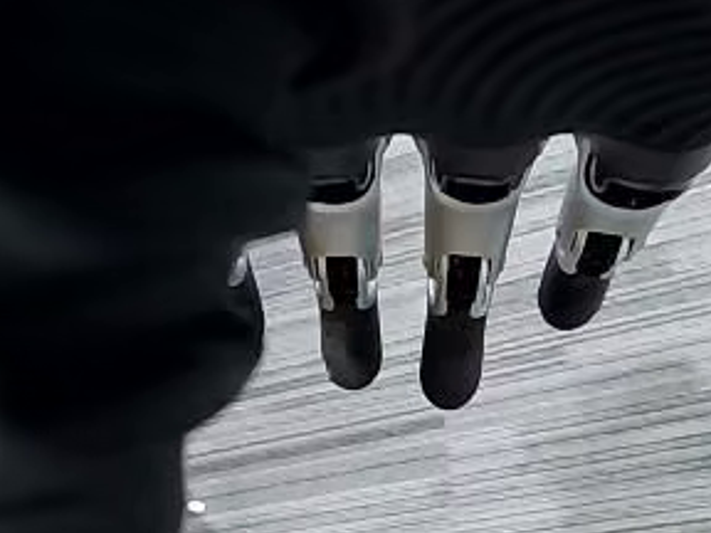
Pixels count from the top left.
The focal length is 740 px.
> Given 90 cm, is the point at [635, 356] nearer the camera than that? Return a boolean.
true
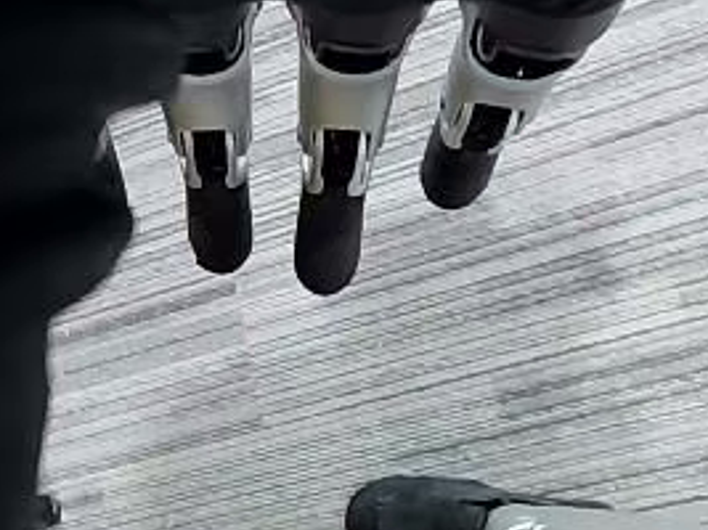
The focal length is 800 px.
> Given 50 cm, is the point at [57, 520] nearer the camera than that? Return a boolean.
false
